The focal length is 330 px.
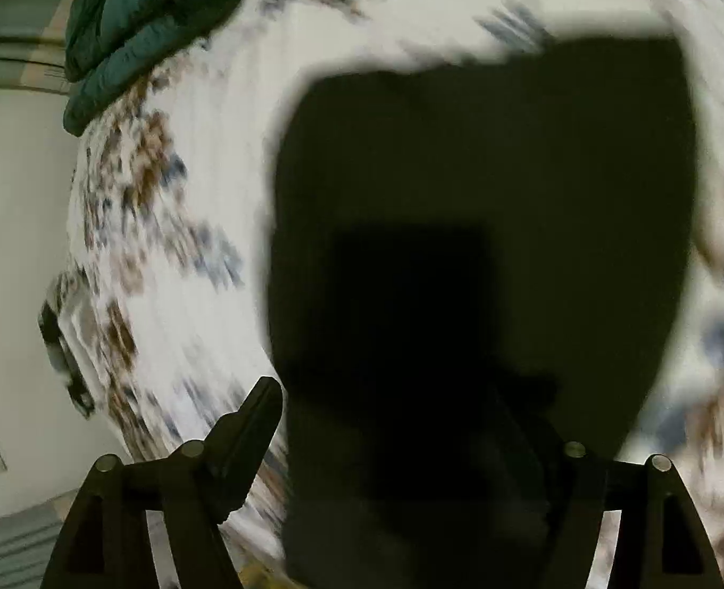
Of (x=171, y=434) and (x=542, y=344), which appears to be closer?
(x=542, y=344)

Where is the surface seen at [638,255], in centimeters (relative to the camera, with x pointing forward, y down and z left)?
(10.5, -1.7, -12.1)

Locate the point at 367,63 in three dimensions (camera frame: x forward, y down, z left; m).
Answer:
(0.157, -0.136, -0.001)

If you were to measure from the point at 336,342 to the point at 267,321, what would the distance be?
0.177 feet

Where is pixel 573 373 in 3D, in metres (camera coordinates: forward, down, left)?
(0.124, 0.037, -0.096)

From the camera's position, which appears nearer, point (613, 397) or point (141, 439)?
point (613, 397)

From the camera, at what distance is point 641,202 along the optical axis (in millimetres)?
100

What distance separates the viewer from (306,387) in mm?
196

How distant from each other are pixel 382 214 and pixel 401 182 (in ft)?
0.062

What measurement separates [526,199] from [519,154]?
21 millimetres

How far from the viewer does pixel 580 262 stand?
0.390 ft

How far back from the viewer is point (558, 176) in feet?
0.387

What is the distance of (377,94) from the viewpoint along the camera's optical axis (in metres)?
0.156

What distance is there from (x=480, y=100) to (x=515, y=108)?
1.8 cm

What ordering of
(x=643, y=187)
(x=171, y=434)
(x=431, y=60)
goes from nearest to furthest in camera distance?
(x=643, y=187), (x=431, y=60), (x=171, y=434)

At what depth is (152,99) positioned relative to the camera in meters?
0.286

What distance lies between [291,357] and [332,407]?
40mm

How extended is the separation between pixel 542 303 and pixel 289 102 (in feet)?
0.631

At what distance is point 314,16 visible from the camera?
0.584 ft

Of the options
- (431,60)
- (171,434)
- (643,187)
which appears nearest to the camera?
(643,187)

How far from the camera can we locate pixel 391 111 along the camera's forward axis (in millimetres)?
154

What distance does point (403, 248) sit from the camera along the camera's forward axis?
158 mm
